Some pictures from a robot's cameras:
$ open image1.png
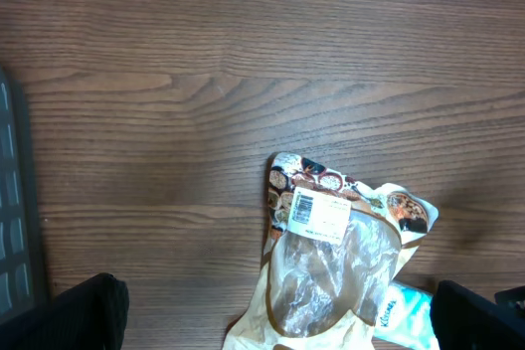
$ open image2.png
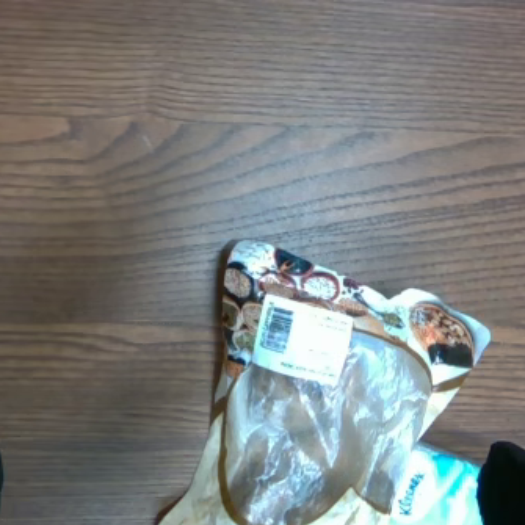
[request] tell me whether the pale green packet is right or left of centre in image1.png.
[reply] Right.
